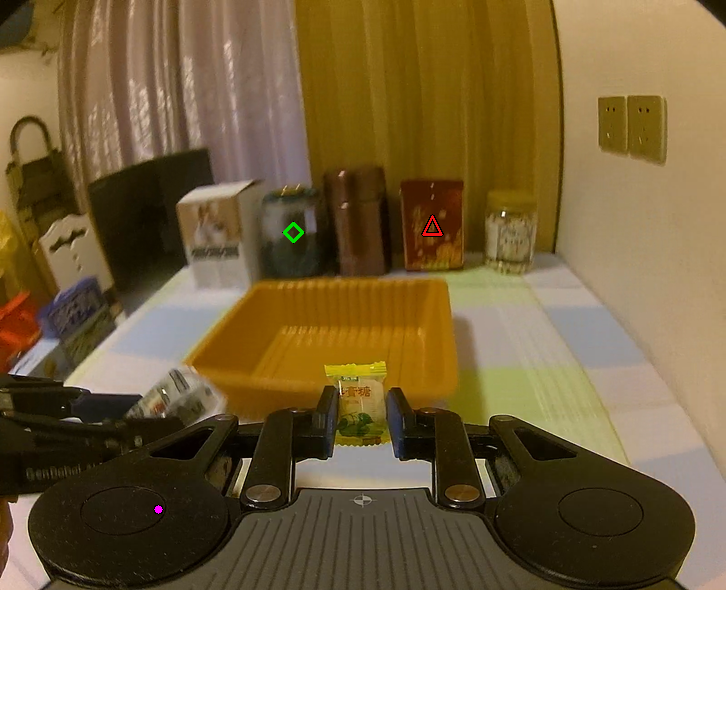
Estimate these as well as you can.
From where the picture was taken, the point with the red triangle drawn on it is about 55 cm away.
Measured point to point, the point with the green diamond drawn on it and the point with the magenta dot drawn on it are 56 cm apart.
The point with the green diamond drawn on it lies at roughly 57 cm from the camera.
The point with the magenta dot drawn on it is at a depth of 5 cm.
